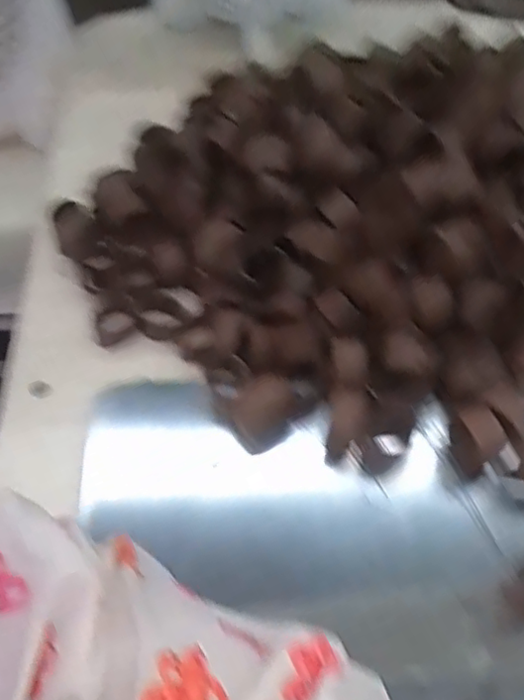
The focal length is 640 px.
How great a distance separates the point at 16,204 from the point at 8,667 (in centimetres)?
48.8

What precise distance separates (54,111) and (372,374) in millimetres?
438

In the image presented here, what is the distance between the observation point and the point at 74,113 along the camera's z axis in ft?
2.11

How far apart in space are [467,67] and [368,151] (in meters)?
0.09

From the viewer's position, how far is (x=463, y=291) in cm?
38.4

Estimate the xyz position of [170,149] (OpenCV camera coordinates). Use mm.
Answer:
(-73, -148, 534)

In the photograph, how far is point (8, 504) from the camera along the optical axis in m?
0.24

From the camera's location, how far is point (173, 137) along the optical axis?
0.54 m

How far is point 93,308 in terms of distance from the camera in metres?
0.46

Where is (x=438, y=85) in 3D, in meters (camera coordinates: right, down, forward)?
(0.116, -0.166, 0.471)

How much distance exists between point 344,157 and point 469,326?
0.14m

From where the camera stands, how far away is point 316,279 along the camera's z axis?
0.42m

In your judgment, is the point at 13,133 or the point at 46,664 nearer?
the point at 46,664

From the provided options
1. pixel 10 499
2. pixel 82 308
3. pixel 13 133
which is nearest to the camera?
pixel 10 499

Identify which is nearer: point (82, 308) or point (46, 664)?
point (46, 664)

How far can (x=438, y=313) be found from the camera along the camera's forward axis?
384 millimetres

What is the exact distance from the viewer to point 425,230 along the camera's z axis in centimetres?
40.2

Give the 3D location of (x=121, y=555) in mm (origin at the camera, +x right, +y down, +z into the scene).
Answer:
(-61, 90, 259)

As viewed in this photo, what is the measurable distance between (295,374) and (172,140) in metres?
0.25

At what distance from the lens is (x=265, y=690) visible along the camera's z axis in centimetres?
22.1

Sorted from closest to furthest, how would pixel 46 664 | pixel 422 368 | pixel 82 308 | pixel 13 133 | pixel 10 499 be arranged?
pixel 46 664 < pixel 10 499 < pixel 422 368 < pixel 82 308 < pixel 13 133

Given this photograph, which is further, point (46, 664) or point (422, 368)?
point (422, 368)

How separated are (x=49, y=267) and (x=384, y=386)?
266 millimetres
